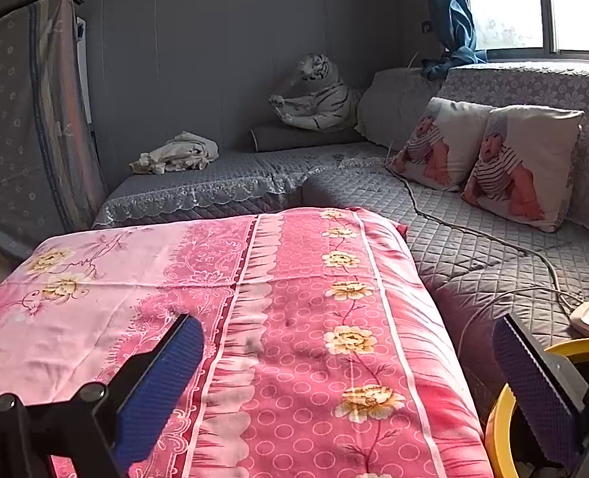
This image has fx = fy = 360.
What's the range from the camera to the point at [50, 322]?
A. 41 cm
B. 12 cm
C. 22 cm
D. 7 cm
A

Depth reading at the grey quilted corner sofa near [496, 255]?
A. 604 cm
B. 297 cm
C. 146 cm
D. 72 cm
D

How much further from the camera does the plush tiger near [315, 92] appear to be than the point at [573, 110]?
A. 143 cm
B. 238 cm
A

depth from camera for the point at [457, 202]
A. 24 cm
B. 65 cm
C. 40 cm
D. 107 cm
D

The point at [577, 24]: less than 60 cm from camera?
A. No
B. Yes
A

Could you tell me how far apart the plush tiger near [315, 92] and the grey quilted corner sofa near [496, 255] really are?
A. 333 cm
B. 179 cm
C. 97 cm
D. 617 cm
B

